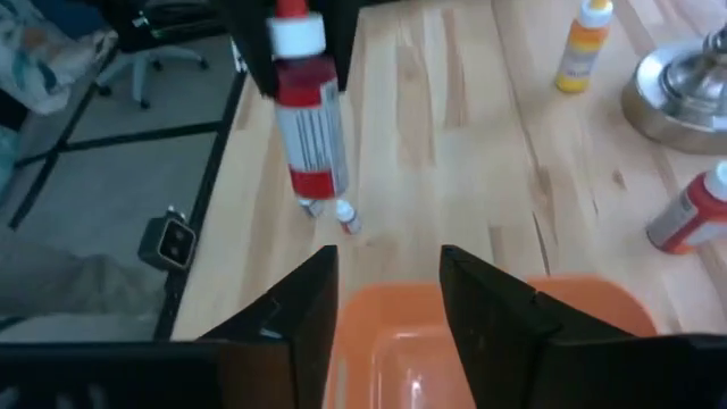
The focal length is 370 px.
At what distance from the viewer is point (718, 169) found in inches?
9.69

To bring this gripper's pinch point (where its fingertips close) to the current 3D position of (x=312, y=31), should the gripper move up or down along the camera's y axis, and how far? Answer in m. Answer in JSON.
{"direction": "up", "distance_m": 0.096}

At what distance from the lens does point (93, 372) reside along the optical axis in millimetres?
36

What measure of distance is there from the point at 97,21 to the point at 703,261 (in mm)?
2117

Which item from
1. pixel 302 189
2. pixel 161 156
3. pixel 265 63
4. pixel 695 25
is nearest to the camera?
pixel 265 63

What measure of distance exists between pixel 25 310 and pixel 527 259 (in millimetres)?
1058

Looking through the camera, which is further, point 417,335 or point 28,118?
point 28,118

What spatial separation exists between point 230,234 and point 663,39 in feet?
1.828

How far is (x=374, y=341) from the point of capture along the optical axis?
12.48 inches

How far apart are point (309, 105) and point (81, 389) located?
0.516 feet

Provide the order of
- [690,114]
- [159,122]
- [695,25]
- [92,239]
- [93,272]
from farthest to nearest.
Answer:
[159,122], [92,239], [93,272], [695,25], [690,114]

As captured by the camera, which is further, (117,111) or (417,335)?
(117,111)

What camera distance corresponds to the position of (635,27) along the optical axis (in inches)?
17.82

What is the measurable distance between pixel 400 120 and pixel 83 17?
1.824 meters

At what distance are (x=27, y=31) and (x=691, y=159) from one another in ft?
10.359

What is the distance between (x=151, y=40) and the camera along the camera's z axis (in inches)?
26.73

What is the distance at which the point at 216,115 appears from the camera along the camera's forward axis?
1896 mm

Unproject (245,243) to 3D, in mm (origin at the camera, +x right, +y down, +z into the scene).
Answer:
(-128, 45, 410)

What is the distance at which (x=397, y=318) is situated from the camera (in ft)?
1.016

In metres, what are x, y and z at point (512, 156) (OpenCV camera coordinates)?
(0.162, -0.050, 0.395)

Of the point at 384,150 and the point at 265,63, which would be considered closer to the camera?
the point at 265,63

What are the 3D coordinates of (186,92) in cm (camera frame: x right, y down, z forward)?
(-98.0, -62.0, 206.6)

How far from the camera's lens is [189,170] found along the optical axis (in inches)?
68.09

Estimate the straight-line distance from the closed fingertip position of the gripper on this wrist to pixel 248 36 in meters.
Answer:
0.119

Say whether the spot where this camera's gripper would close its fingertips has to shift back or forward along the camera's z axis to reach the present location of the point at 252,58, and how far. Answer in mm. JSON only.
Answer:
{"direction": "forward", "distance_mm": 55}

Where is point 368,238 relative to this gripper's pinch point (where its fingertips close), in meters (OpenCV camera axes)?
(-0.003, 0.017, 0.272)

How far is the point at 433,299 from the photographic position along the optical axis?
280mm
